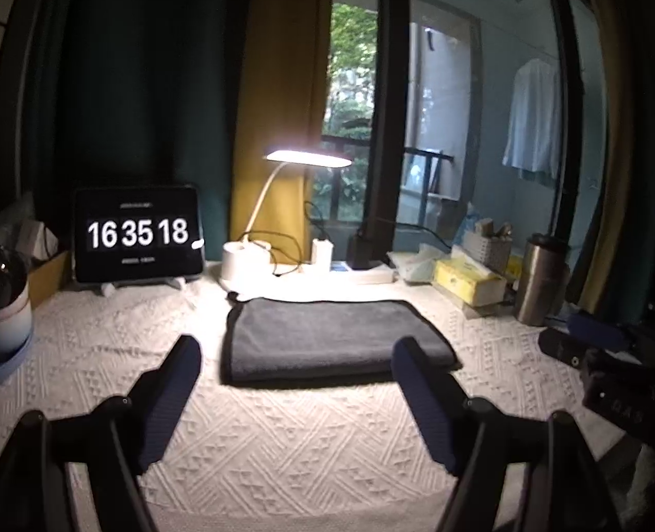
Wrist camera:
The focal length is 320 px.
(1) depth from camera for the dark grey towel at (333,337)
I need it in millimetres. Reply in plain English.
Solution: About 427 mm from the camera.
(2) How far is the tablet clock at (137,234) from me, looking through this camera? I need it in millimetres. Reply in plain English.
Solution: It's 493 mm away.
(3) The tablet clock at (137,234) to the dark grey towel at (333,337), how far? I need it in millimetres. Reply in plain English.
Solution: Approximately 387 mm.
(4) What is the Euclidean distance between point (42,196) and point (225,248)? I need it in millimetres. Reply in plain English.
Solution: About 404 mm apart.
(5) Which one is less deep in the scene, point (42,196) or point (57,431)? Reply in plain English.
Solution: Going with point (57,431).
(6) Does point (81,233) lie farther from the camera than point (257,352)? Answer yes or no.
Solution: Yes
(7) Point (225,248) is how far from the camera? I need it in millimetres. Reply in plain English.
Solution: Approximately 549 mm.
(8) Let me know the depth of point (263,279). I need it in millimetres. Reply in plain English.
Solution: Estimated at 589 mm.
